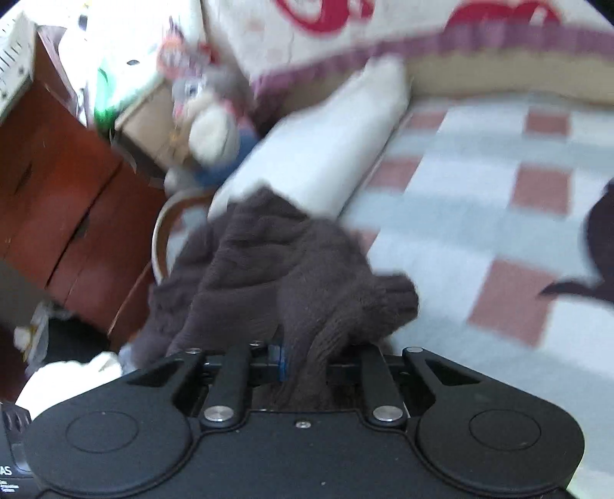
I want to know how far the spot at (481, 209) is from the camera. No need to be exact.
23 cm
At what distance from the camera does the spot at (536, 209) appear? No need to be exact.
19 cm
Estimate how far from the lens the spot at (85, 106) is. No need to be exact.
50 cm
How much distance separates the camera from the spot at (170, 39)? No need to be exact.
50 cm
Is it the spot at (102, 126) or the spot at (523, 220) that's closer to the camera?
The spot at (523, 220)
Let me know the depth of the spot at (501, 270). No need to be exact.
19 cm
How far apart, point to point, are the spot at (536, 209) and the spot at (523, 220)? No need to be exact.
2 cm
